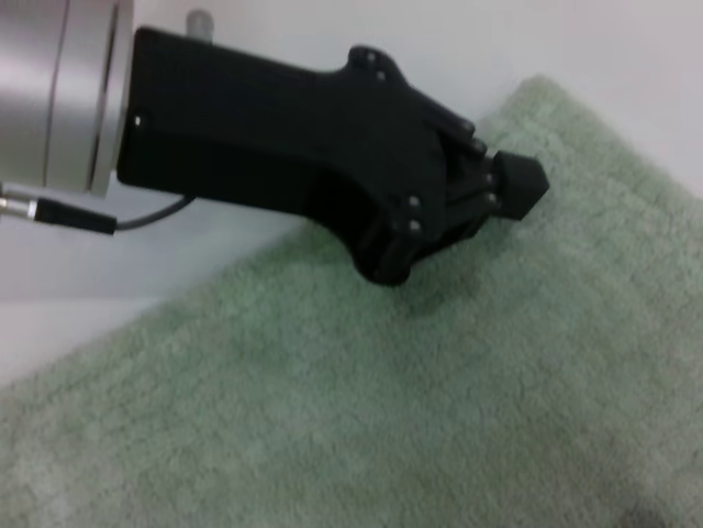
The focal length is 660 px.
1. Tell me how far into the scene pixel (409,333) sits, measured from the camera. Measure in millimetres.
Approx. 227mm
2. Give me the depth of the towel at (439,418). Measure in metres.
Approx. 0.212m
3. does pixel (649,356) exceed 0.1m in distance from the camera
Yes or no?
Yes
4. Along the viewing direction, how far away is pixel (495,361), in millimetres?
Approx. 221mm
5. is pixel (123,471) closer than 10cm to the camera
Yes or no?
No
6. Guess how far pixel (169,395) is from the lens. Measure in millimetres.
Approx. 220mm
